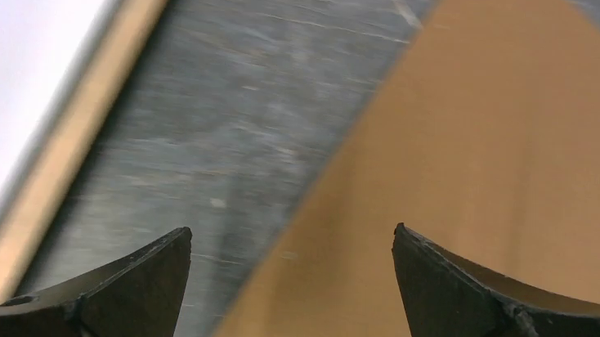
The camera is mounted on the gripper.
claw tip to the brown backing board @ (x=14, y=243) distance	0.136 metres.
